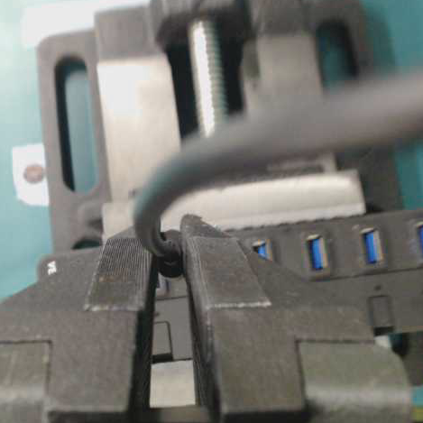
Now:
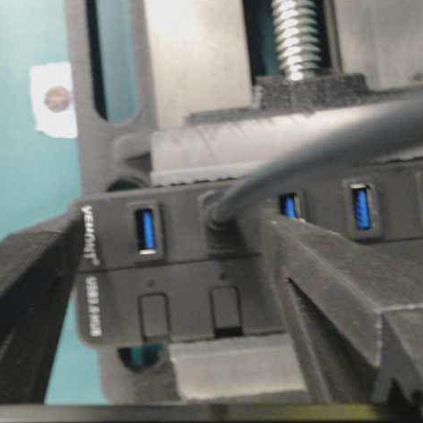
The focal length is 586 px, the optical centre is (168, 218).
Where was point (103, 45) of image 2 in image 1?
[70, 130]
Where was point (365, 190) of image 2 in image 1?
[263, 247]
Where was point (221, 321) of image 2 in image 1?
[156, 350]
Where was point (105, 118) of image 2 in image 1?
[72, 189]
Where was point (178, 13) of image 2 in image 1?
[126, 109]
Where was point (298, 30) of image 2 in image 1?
[215, 125]
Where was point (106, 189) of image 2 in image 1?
[72, 247]
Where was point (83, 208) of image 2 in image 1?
[49, 264]
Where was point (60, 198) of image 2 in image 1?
[36, 254]
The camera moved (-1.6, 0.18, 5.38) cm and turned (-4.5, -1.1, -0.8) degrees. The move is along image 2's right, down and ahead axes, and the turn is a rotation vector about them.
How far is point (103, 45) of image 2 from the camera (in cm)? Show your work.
Match in image 1: (70, 130)
Lens distortion: small
Corrected for the turn = (70, 130) rotated by (4.5, 1.1, 0.8) degrees = (82, 81)
Disparity in y = 81 - 45 = 36 px
Pixels from centre = 81 - 218 = -137 px
Depth = (focal length * move down - pixels from centre * move ahead) / disparity = (586 * 0.18 - (-137) * 5.38) / 36 = (105.48 - (-737.06)) / 36 = 842.54 / 36 = 23.4 cm
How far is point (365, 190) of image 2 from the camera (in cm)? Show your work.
Match in image 1: (263, 247)
Lens distortion: small
Corrected for the turn = (263, 247) rotated by (4.5, 1.1, 0.8) degrees = (274, 202)
Disparity in x = 274 - 365 = -91 px
Pixels from centre = 274 - 168 = 106 px
Depth = (focal length * move right - pixels from centre * move ahead) / disparity = (586 * (-1.6) - 106 * 5.38) / (-91) = (-937.6 - 570.28) / (-91) = -1507.88 / (-91) = 16.6 cm
